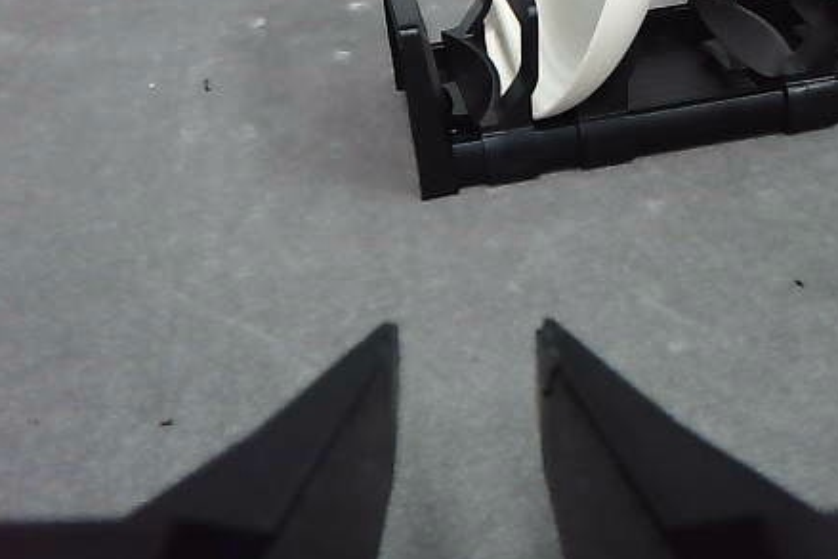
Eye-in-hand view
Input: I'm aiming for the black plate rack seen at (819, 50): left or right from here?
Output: right
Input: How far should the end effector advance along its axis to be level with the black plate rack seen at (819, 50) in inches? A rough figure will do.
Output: 10
